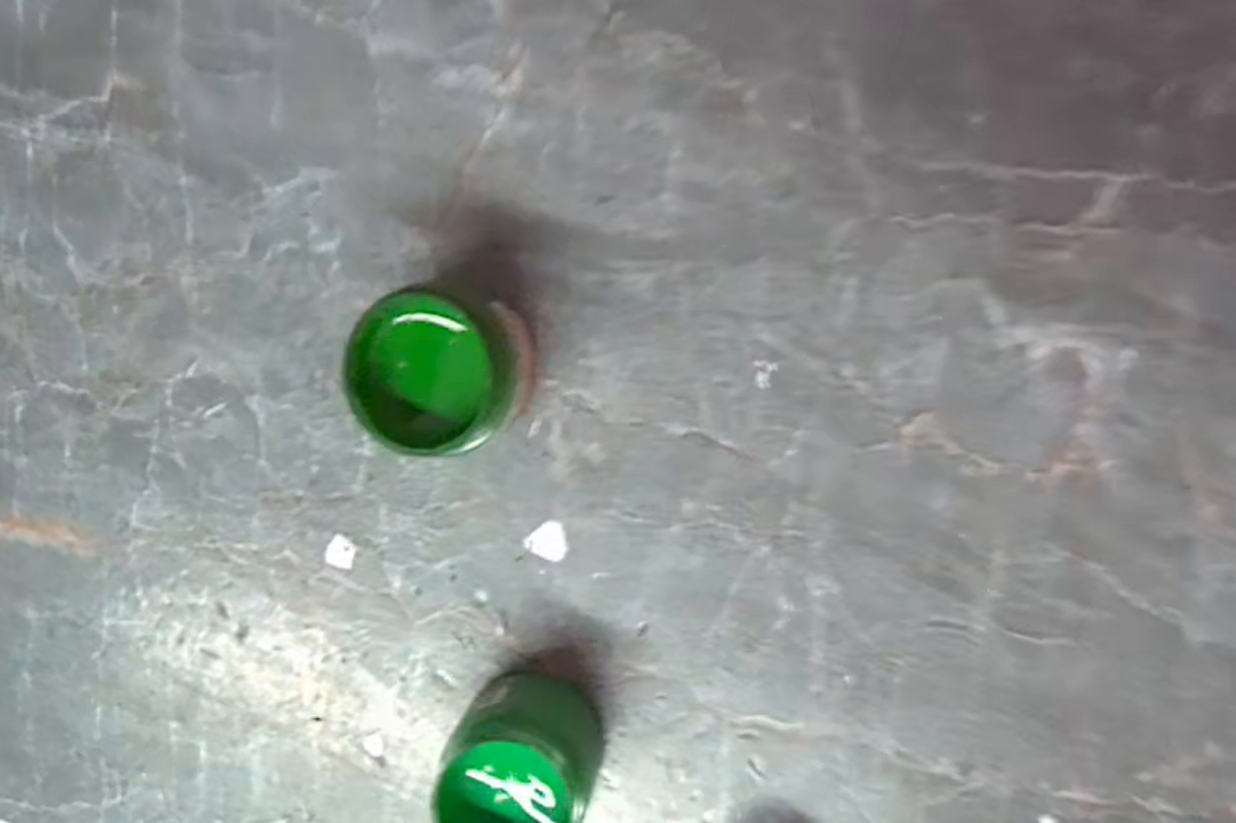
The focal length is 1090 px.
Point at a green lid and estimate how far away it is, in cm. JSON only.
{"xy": [434, 355], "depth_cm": 21.0}
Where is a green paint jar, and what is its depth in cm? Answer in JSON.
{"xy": [520, 765], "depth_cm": 22.1}
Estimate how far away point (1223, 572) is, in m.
0.229
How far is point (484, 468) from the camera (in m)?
0.243
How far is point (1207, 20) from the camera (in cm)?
21.1
